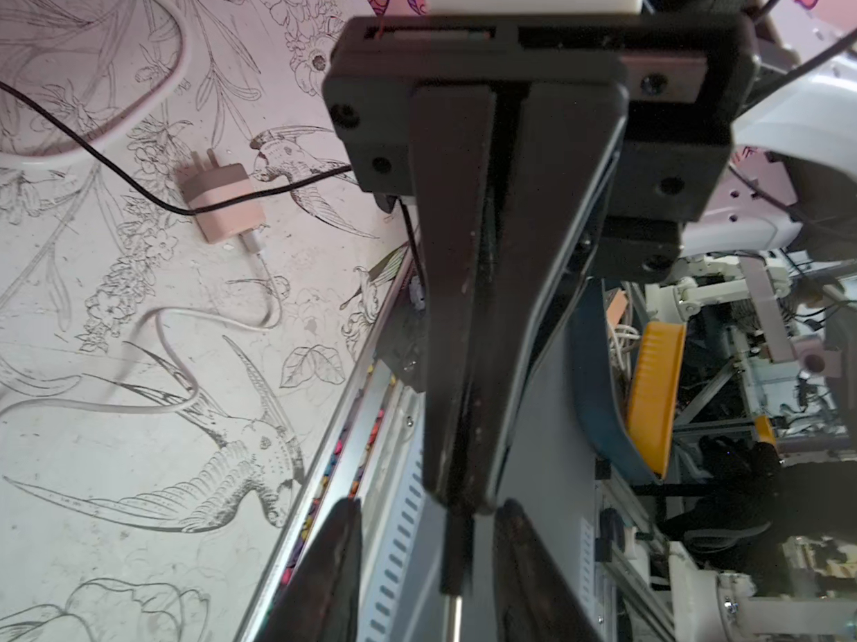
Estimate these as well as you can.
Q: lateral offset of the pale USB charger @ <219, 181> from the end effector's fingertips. The horizontal offset in the image from the tool tip to the pale USB charger @ <219, 181> is 14.7 centimetres left.
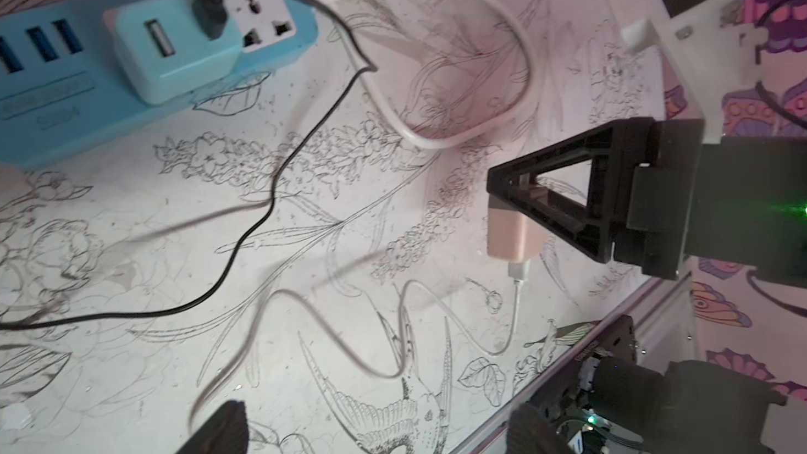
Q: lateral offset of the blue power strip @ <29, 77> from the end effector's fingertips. The horizontal offset in the image from the tool tip to the blue power strip @ <29, 77> is 13.9 centimetres left.
